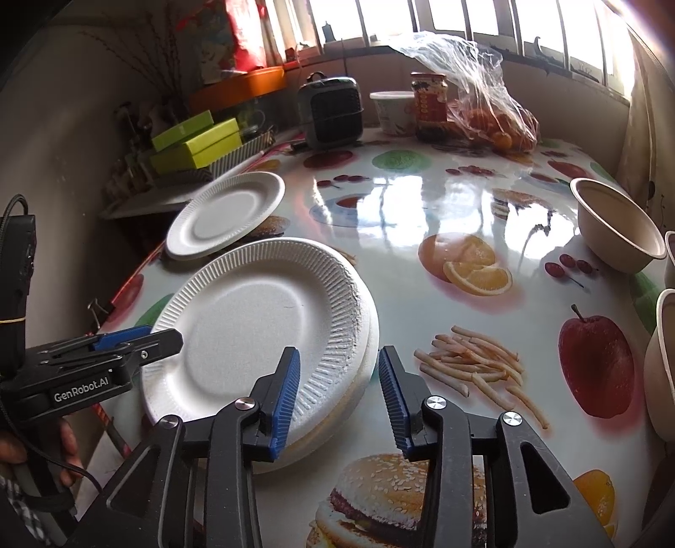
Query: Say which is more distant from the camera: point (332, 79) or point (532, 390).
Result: point (332, 79)
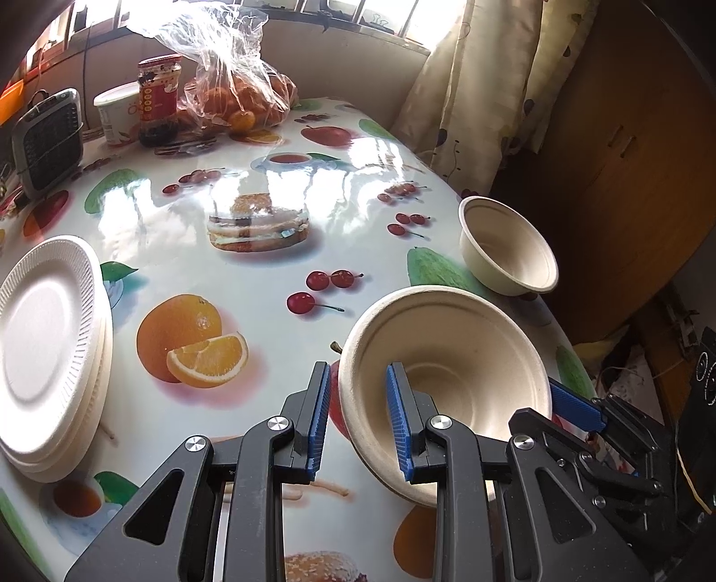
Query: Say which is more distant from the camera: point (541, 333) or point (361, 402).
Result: point (541, 333)
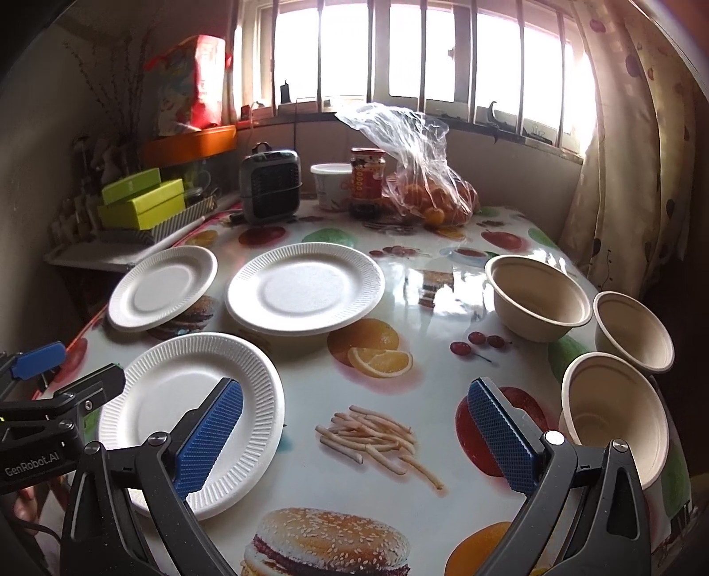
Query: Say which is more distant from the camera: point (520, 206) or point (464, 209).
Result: point (520, 206)
